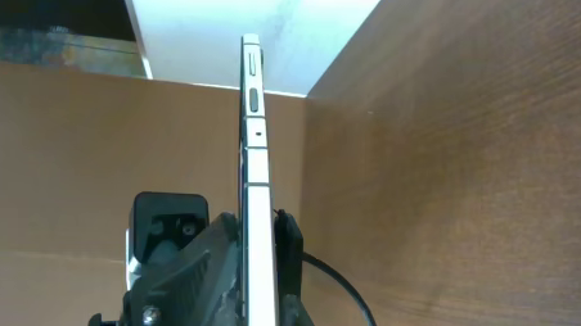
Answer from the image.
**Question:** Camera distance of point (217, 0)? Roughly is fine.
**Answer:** 63 centimeters.

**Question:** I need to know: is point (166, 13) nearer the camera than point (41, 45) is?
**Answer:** Yes.

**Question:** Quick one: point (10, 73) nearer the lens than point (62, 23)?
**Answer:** Yes.

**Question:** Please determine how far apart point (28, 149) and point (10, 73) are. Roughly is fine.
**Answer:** 18 centimeters.

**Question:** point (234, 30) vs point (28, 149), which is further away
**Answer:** Point (28, 149).

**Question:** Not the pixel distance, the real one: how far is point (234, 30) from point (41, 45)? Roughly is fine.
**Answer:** 102 centimeters.

